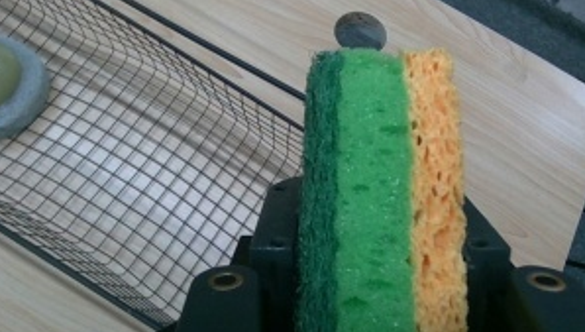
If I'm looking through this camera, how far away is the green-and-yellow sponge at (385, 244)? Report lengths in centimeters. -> 6.5 centimeters
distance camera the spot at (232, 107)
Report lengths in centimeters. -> 35.8 centimeters
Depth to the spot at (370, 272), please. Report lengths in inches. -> 2.5 inches
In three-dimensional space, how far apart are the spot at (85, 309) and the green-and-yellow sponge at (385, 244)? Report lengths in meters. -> 0.289 meters
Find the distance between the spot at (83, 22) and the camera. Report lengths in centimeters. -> 37.7 centimeters
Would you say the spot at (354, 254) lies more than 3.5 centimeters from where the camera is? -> yes
